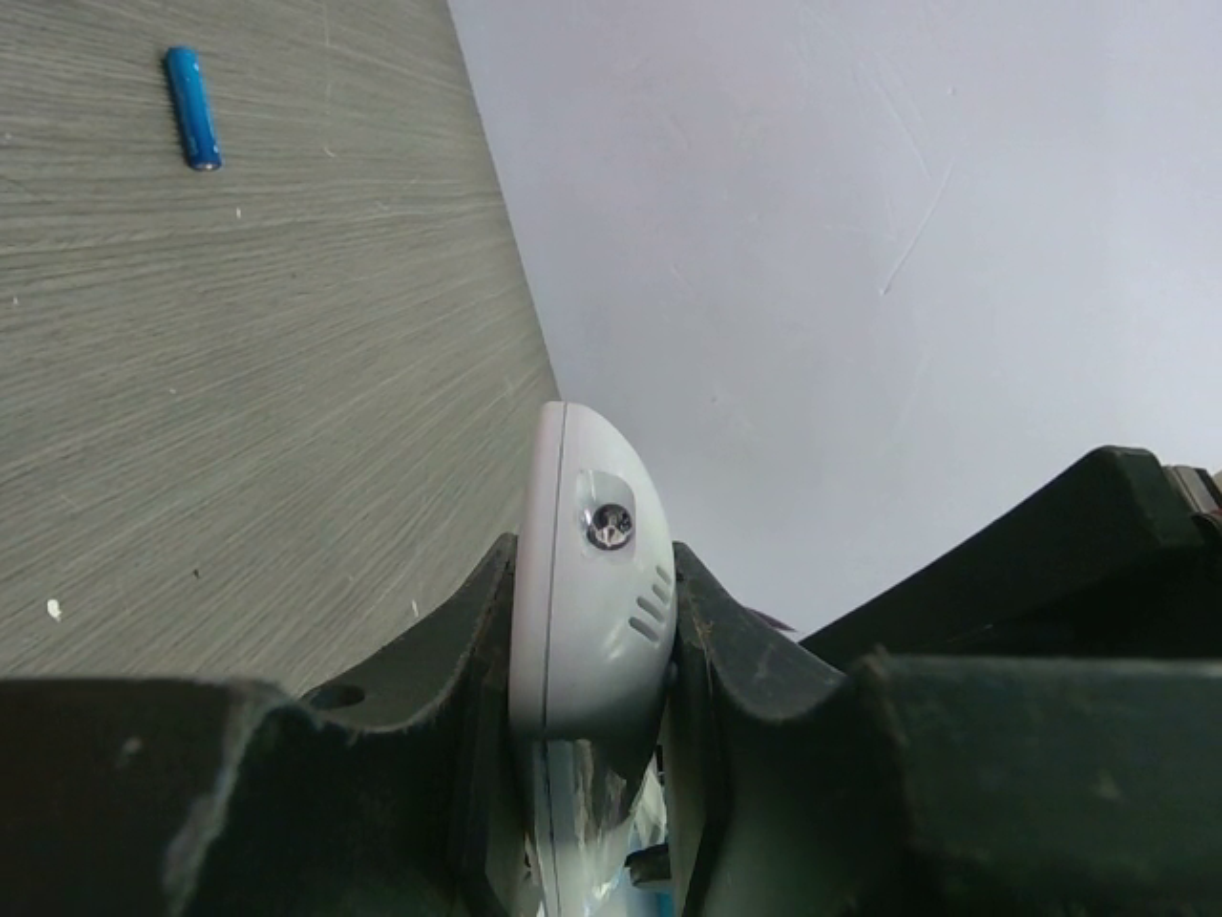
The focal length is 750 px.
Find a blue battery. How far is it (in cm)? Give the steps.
Pixel: (201, 148)
Edge pixels: (178, 46), (206, 169)
Apparent span = sqrt((206 - 178)**2 + (169 - 46)**2) = 126 px
Real span ~ 4.5 cm
Distance = focal length * real span / apparent span = 750 * 4.5 / 126 = 26.8 cm
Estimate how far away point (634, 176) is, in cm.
64.9
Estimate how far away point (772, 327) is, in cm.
68.2
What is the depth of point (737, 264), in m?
0.665
